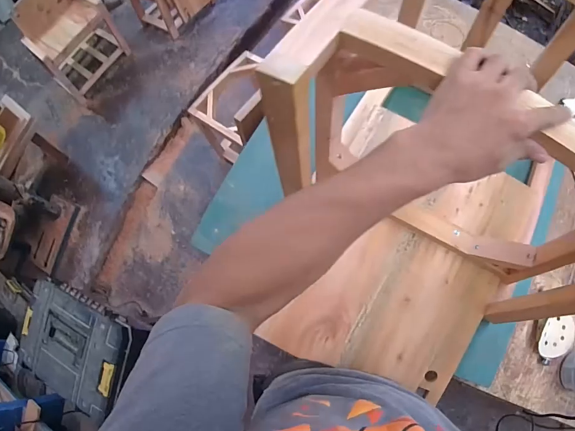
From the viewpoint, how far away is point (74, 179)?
1.882 meters

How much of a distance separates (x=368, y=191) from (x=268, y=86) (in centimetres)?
13.4

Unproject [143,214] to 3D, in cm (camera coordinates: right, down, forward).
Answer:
(-73.2, -1.3, 181.1)

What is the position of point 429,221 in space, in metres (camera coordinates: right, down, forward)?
(0.253, 0.009, 0.648)

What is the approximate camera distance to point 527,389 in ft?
2.095

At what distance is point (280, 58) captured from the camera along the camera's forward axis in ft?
1.035

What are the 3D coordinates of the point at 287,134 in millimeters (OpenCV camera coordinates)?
(-2, -85, 392)

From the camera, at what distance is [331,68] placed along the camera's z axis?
0.385 m

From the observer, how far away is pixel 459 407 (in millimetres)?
1464

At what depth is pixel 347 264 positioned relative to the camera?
67.8 cm

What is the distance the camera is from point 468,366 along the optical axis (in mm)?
644

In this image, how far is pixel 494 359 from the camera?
0.637 metres

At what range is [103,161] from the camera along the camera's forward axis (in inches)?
74.72
